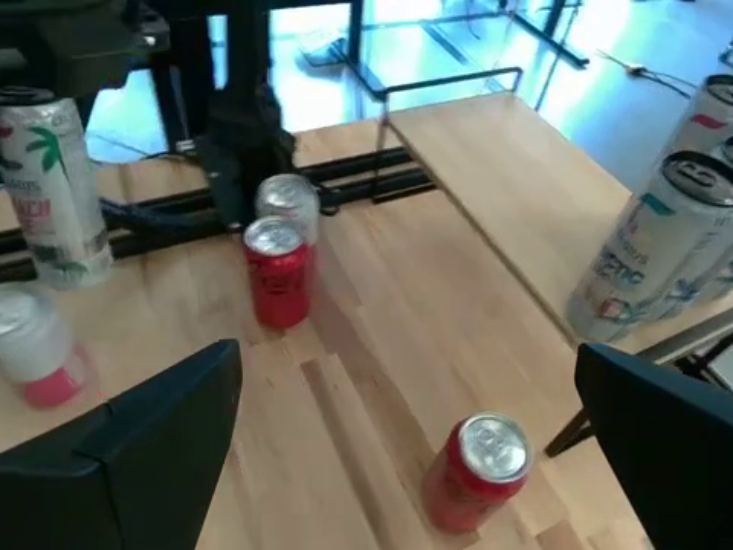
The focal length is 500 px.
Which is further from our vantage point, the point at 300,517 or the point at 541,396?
the point at 541,396

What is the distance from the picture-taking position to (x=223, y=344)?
0.335 feet

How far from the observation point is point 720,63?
10.415 feet

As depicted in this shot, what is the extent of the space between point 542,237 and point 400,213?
264 millimetres

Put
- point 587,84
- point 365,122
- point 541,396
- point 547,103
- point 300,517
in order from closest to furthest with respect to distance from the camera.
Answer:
1. point 300,517
2. point 541,396
3. point 365,122
4. point 547,103
5. point 587,84

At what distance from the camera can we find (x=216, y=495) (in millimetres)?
441

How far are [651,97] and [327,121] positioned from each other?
1910mm

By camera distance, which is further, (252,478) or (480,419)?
(252,478)

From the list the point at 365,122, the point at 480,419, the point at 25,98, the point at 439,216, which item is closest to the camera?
the point at 25,98

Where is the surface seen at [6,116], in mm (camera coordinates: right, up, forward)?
(-230, 101, 315)

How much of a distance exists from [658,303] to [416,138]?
324mm

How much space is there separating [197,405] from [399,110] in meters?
0.581

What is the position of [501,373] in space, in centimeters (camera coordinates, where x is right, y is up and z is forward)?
(15.1, -11.0, 55.0)

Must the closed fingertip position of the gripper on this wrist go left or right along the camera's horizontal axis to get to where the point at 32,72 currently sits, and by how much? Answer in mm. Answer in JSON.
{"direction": "left", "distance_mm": 220}

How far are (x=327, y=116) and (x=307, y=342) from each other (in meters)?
2.025

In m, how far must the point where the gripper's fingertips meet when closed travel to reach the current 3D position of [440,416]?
0.427

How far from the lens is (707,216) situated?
291mm

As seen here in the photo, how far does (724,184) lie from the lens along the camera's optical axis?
0.303 metres

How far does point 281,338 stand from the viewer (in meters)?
0.555

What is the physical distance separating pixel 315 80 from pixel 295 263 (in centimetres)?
235.9

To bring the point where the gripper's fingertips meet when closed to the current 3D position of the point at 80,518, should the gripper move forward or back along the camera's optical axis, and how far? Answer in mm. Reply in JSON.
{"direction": "back", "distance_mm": 54}

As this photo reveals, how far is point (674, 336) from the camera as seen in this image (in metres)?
0.374

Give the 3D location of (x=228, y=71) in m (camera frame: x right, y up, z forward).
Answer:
(-0.149, 0.221, 0.534)

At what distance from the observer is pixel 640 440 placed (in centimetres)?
8.5

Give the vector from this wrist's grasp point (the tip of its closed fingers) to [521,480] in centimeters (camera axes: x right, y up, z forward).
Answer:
(10.0, -13.1, 24.7)

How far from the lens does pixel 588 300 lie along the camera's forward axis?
0.388 m

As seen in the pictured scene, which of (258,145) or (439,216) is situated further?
(439,216)
